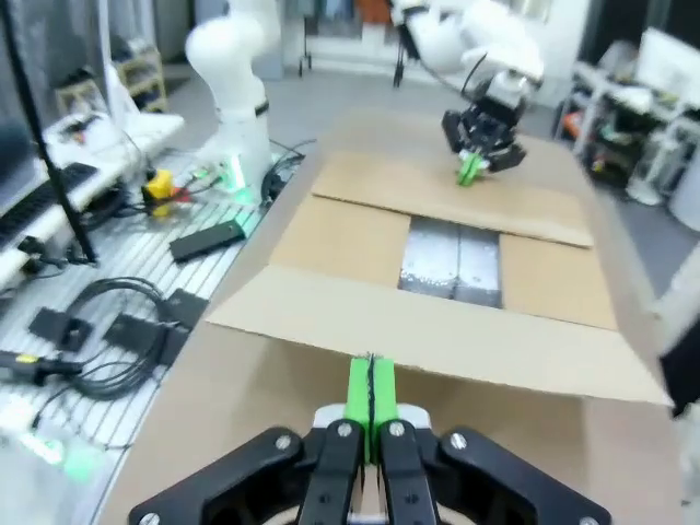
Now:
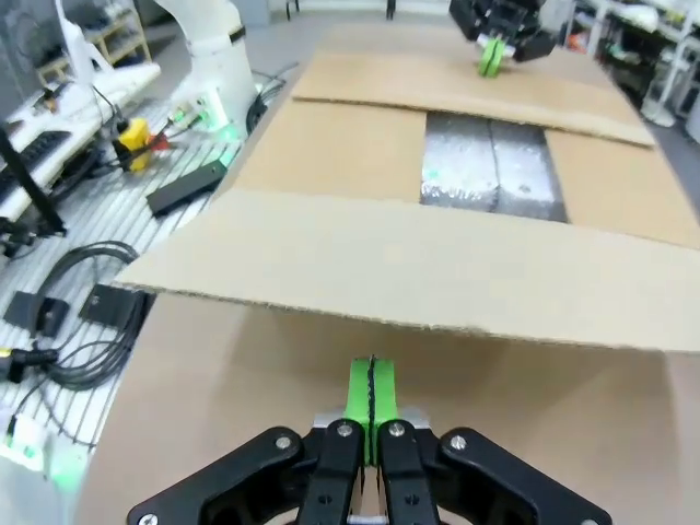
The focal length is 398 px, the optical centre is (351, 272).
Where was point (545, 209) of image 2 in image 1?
[489, 295]
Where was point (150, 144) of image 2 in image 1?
[174, 196]
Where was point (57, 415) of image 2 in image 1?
[76, 418]
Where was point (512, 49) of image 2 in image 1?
[487, 163]
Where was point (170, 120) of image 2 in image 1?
[194, 177]
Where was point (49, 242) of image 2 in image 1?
[76, 268]
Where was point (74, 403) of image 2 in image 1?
[93, 410]
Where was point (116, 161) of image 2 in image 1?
[141, 205]
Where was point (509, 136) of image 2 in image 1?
[473, 236]
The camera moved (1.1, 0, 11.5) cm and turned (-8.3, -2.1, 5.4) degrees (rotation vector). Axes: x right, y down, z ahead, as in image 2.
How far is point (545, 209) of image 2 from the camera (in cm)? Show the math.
In image 1: (489, 295)
Lens distortion: too large to triangulate
Depth by eye ~ 27.0 cm
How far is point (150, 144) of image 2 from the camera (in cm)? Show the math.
In image 1: (174, 196)
Lens distortion: too large to triangulate
Depth by eye ~ 66.2 cm
